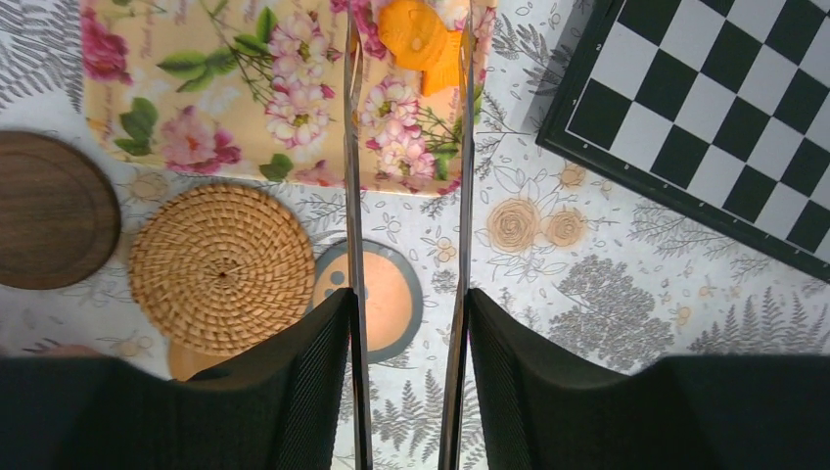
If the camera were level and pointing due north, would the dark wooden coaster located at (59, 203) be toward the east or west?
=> west
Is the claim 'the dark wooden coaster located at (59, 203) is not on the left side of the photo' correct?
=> no
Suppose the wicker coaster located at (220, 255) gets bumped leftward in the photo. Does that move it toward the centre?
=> no
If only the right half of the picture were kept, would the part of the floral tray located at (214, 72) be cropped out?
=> yes
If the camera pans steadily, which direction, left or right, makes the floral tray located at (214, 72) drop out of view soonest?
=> right
